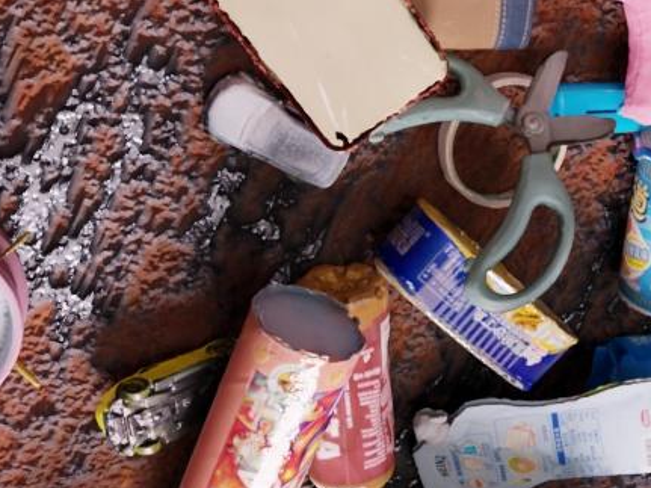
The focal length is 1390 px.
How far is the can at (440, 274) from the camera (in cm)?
87.2
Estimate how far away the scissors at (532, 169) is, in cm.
81.5
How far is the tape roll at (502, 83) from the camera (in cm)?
86.8
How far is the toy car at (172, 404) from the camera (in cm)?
83.4
